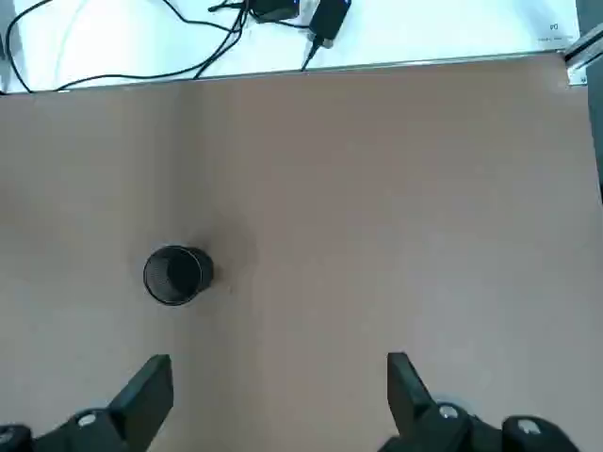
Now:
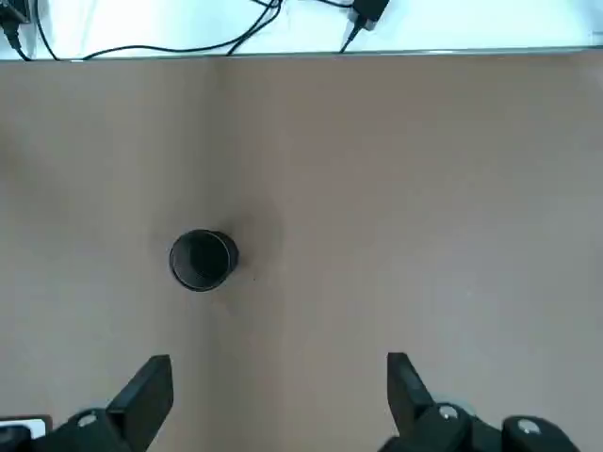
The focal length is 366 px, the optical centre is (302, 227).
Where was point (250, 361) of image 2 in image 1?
[229, 372]
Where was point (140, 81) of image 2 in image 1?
[112, 108]
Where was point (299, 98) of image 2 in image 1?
[264, 115]
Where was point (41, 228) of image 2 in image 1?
[21, 254]
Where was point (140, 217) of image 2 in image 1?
[117, 237]
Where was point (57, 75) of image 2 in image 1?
[32, 108]
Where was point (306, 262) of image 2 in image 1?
[280, 272]
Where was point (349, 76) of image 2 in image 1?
[311, 92]
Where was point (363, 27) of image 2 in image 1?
[321, 46]
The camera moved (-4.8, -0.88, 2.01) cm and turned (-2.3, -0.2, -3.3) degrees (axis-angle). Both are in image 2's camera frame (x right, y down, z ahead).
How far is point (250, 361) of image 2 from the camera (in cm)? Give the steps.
Match in image 1: (229, 372)
Lens distortion: small
Corrected for the turn = (229, 372) rotated by (2.3, 0.2, 3.3) degrees = (224, 351)
Disparity in x = 224 - 250 = -26 px
Pixels from centre = 224 - 302 = -78 px
Depth = (focal length · move right - pixels from centre · move ahead) / disparity = (366 · (-4.8) - (-78) · 2.01) / (-26) = (-1756.8 - (-156.78)) / (-26) = -1600.02 / (-26) = 61.5 cm
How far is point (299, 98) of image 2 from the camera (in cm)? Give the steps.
Match in image 1: (264, 115)
Lens distortion: small
Corrected for the turn = (264, 115) rotated by (2.3, 0.2, 3.3) degrees = (272, 97)
Disparity in x = 272 - 299 = -27 px
Pixels from centre = 272 - 302 = -30 px
Depth = (focal length · move right - pixels from centre · move ahead) / disparity = (366 · (-4.8) - (-30) · 2.01) / (-27) = (-1756.8 - (-60.3)) / (-27) = -1696.5 / (-27) = 62.8 cm
